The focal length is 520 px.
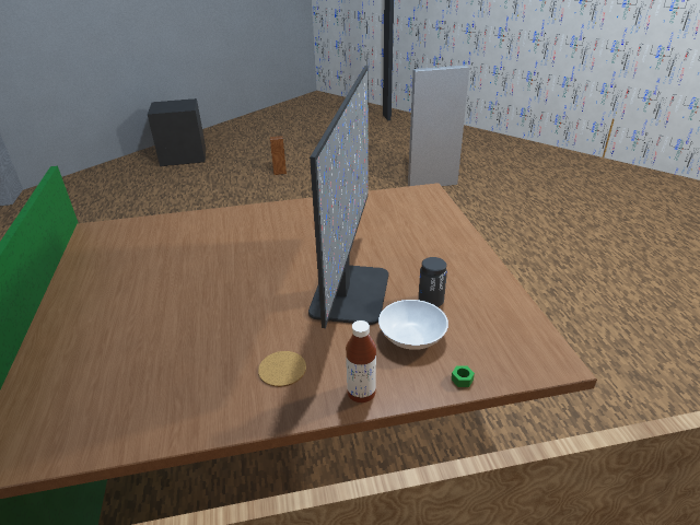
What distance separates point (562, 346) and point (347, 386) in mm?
478

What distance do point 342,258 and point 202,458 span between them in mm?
471

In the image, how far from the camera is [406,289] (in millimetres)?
1293

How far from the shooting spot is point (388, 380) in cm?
104.5

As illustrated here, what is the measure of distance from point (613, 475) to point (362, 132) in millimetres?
883

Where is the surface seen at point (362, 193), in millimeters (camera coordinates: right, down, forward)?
(32, -176, 1318)

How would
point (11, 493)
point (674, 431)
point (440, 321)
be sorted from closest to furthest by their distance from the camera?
point (674, 431), point (11, 493), point (440, 321)

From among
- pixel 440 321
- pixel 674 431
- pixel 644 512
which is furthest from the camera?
pixel 440 321

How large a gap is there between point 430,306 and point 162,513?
0.990 metres

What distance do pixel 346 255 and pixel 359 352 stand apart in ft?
0.916

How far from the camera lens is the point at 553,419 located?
1717 mm

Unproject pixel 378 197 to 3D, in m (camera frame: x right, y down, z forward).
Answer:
(0.095, -0.214, 1.706)

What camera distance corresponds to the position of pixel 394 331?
1.156 metres

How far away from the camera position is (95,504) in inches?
57.26

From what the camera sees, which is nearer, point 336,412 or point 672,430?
point 672,430

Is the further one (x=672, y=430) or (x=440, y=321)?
(x=440, y=321)

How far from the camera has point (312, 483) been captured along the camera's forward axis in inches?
60.74

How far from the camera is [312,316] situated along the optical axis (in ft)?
3.944

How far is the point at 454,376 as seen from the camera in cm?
102.6

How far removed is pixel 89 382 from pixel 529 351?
3.003 feet

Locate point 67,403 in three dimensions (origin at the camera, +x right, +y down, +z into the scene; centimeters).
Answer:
(-55.1, 27.4, 101.4)

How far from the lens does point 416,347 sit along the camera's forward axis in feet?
3.511
